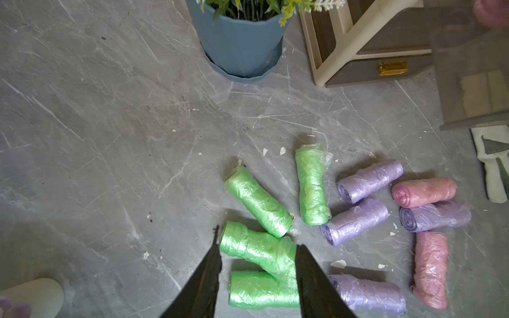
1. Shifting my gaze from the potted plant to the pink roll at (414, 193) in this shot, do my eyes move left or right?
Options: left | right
right
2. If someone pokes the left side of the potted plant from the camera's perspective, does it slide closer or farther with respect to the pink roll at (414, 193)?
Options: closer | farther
closer
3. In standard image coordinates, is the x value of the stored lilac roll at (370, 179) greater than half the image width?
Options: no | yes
yes
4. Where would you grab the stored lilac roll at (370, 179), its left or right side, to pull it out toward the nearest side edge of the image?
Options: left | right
right
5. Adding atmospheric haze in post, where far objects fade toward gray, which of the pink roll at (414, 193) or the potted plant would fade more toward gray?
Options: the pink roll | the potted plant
the pink roll
